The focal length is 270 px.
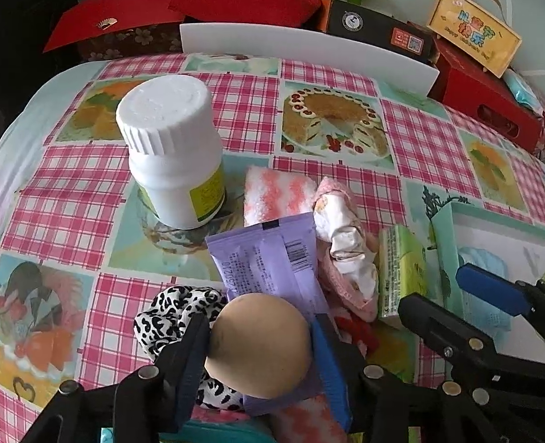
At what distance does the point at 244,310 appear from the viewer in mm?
112

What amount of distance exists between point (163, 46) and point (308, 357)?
577 millimetres

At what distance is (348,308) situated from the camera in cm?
14.0

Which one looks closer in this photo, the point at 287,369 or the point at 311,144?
the point at 287,369

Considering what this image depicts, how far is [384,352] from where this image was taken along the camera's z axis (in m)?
0.160

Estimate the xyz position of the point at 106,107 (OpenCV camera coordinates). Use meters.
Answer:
(-0.180, -0.132, 0.244)

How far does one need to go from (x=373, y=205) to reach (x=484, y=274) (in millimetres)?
110

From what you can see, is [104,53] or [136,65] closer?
[136,65]

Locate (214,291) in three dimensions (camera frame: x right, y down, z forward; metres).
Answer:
(-0.031, 0.038, 0.142)

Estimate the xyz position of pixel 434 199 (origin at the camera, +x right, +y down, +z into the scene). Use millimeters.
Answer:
(156, -25, 231)

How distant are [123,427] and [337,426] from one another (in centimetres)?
11.9

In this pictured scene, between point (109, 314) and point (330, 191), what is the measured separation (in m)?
0.161

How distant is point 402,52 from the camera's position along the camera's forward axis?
12.67 inches

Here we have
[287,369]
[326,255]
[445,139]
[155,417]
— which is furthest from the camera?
[445,139]

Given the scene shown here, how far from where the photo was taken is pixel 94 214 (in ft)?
0.609

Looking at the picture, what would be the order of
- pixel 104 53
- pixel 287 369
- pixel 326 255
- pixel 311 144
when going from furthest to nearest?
pixel 104 53 → pixel 311 144 → pixel 326 255 → pixel 287 369

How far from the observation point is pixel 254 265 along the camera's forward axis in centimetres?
14.3

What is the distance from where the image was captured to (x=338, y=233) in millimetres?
136

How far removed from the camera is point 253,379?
100 mm

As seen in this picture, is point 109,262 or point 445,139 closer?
point 109,262

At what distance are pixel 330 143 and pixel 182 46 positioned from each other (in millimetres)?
286

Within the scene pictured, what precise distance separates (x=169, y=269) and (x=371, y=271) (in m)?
0.130

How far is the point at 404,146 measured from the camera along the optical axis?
0.852 feet
